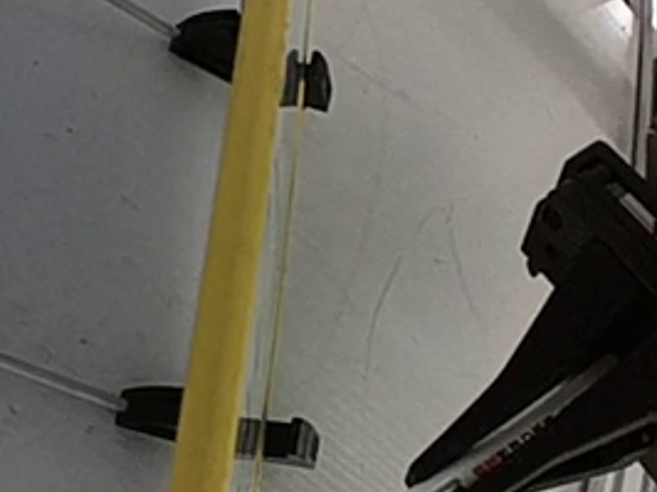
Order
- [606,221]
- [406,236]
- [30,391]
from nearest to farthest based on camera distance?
1. [606,221]
2. [30,391]
3. [406,236]

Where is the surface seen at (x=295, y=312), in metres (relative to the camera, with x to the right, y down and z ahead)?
(-0.013, 0.027, 0.340)

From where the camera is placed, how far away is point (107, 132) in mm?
309

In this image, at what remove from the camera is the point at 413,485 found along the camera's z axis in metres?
0.216

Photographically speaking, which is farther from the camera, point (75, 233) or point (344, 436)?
point (344, 436)

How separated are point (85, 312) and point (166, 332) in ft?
0.108

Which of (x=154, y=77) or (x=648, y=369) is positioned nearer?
(x=648, y=369)

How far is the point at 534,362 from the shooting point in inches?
8.96

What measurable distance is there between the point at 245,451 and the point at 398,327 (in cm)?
10.7

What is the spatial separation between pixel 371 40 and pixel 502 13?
148 millimetres

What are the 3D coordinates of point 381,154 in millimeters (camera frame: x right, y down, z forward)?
(26, -44, 408)

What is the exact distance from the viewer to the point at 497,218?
17.99 inches

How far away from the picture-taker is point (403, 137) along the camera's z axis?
42.4 centimetres

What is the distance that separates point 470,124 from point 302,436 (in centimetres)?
24.1

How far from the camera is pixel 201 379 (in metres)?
0.083

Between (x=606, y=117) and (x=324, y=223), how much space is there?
12.44 inches

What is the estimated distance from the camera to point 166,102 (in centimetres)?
33.2

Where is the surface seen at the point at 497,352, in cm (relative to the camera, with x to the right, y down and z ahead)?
(8.6, 5.3, 42.0)

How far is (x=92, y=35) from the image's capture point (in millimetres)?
319

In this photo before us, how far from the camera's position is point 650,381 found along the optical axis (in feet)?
0.687

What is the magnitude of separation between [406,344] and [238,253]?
29.6cm

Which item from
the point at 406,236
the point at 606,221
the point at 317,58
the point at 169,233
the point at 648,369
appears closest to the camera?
the point at 648,369

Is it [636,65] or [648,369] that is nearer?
[648,369]
